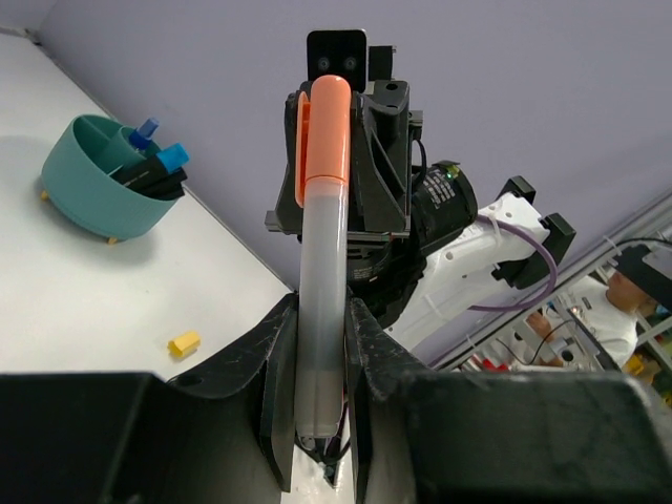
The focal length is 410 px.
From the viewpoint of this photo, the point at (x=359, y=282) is 33 cm away.
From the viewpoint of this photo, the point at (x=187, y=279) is 60 cm away.
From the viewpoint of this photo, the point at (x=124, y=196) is 48 cm away.
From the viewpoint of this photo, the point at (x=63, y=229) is 49 cm away.
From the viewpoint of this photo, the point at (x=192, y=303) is 58 cm away.
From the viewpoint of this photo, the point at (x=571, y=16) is 66 cm away.
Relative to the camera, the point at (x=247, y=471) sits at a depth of 6 cm.
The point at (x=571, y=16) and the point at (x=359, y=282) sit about 65 cm from each other.
